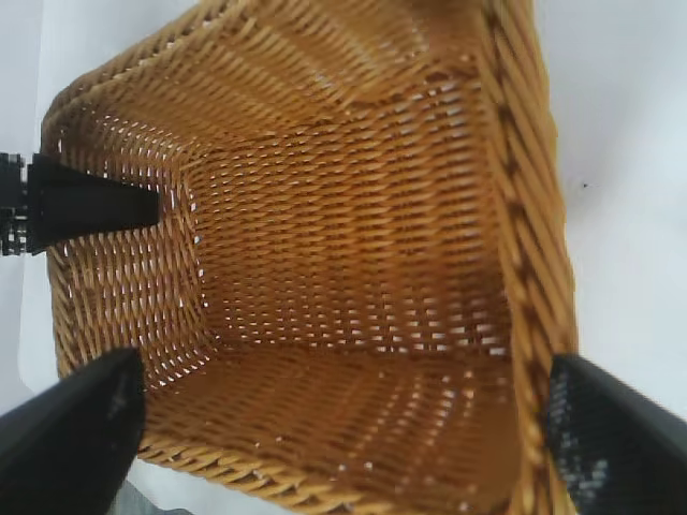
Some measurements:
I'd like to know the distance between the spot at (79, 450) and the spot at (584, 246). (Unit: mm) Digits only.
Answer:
252
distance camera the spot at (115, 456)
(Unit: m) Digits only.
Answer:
0.11
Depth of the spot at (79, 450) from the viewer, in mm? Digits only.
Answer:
94
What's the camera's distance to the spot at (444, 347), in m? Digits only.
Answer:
0.30
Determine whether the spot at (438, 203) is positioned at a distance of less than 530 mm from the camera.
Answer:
Yes.
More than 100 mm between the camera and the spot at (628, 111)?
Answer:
Yes.
